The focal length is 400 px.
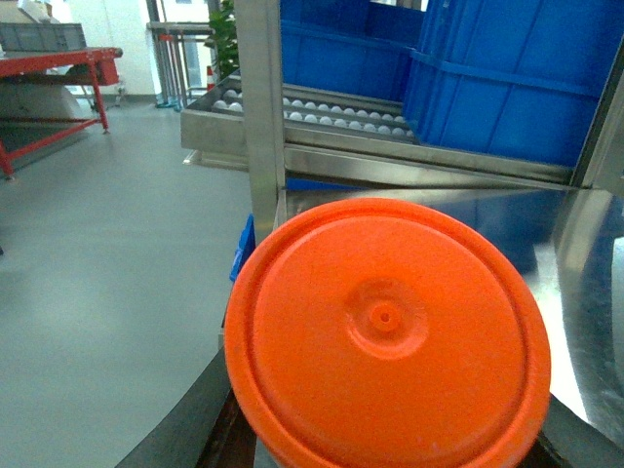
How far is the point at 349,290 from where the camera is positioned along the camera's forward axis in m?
0.064

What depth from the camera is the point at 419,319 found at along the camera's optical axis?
6.5 centimetres

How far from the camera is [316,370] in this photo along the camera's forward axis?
0.064 meters

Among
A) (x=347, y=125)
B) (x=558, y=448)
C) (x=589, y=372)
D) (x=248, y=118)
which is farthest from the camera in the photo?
(x=347, y=125)

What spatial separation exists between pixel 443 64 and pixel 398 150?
6.81 inches

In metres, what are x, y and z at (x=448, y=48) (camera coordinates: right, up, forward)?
(0.240, 0.360, 0.721)

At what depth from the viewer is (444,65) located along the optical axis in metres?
0.716

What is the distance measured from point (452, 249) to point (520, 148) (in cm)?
85.0

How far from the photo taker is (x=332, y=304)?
0.064 m

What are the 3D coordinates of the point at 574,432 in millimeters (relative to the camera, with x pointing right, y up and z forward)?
(43, -32, 65)

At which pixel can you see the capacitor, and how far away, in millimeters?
[387, 332], 64 millimeters

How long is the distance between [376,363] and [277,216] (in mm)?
573

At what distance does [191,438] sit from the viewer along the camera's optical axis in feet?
0.203

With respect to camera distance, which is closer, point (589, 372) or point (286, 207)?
point (589, 372)

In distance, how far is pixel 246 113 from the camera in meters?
0.657

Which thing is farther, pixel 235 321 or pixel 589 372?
pixel 589 372

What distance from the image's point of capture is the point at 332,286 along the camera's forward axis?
6.5 centimetres
